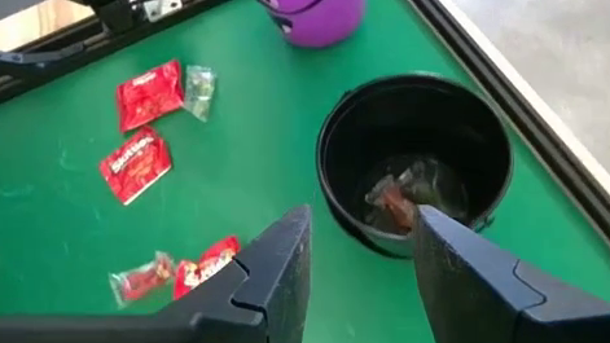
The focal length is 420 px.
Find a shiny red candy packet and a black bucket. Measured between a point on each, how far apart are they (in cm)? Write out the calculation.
Shiny red candy packet: pixel (150, 93), depth ≈ 53.2 cm
Black bucket: pixel (409, 119), depth ≈ 39.4 cm
Offset in the image plane ≈ 30.4 cm
Depth offset = 53.2 - 39.4 = 13.8 cm
Straight-line distance = √(offset in the image plane² + depth offset²) = √(30.4² + 13.8²) = 33.4 cm
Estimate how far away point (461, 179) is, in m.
0.411
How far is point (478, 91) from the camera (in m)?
0.471
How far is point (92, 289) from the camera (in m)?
0.431
